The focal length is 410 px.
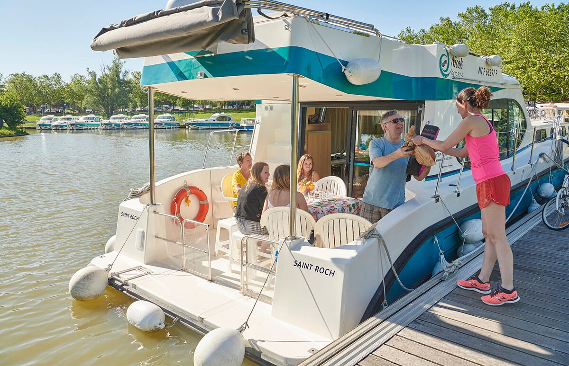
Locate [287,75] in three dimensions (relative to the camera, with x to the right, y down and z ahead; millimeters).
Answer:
(21, -870, 3326)

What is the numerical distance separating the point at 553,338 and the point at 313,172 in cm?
346

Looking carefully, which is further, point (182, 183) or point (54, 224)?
point (54, 224)

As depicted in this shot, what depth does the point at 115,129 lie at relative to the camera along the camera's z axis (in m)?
49.4

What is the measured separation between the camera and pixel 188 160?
20453mm

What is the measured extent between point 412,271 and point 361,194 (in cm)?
170

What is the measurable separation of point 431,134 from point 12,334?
4.79 meters

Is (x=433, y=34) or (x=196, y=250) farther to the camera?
(x=433, y=34)

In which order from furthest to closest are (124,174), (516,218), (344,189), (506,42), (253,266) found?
(506,42) > (124,174) > (516,218) > (344,189) > (253,266)

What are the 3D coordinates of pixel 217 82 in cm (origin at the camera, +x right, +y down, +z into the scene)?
(-63, -95, 387)

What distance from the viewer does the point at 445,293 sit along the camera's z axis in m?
3.52

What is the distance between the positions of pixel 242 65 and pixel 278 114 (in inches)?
134

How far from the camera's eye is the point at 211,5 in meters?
2.80

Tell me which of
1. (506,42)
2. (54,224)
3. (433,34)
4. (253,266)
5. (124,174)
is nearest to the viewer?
(253,266)

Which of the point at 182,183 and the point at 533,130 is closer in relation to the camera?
the point at 182,183

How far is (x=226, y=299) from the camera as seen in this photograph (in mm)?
3777

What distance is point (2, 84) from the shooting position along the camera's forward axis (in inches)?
2596

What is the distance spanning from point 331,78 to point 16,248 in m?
7.07

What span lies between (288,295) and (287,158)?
12.0 feet

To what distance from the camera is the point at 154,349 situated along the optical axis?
3.80m

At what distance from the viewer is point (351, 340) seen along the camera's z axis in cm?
280

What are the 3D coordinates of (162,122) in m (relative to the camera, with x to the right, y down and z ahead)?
(-14.94, -7.42, 50.09)

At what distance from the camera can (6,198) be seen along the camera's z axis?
12031 millimetres
